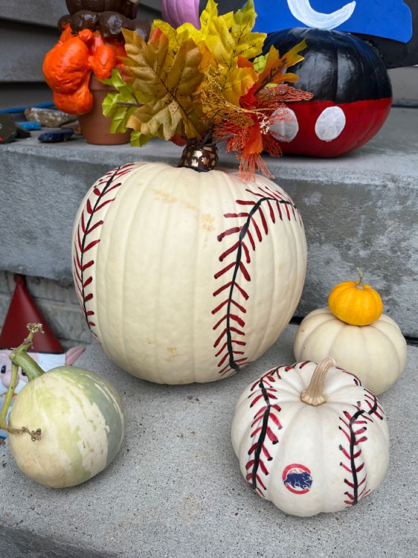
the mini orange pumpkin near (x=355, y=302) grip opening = 6 cm
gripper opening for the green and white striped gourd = 11 cm
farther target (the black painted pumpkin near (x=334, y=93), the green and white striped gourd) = the black painted pumpkin
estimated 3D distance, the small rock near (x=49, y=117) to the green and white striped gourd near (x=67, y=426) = 78 cm
